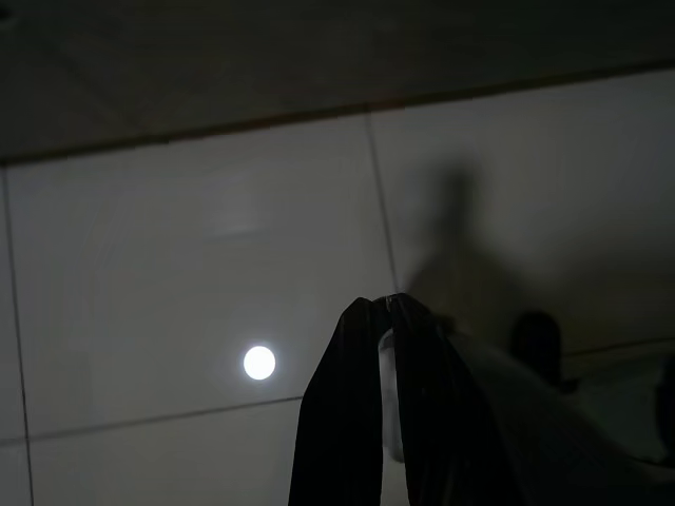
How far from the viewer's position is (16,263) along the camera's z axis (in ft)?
2.07

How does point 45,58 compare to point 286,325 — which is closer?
point 45,58

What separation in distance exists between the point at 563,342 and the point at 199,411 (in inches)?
21.32

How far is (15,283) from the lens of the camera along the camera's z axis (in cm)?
62.8

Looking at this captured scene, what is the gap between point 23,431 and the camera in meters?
0.61

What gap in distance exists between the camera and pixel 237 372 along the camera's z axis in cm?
62.3

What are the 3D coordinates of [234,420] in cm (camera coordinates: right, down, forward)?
(-15.5, 24.5, 62.0)

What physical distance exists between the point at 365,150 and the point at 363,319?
0.56 metres

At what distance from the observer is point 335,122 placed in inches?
25.10

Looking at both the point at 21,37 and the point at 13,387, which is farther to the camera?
the point at 13,387

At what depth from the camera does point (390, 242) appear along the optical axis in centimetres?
62.9

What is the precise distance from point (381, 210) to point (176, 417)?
0.42 m

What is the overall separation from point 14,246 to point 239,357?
1.232 ft

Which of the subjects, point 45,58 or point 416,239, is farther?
point 416,239

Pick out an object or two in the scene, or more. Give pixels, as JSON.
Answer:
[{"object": "dim floor", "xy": [191, 263]}]

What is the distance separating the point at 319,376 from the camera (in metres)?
0.08

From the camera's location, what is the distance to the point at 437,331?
8.5 centimetres

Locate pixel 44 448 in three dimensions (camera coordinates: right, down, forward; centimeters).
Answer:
(-42.6, 28.4, 61.2)
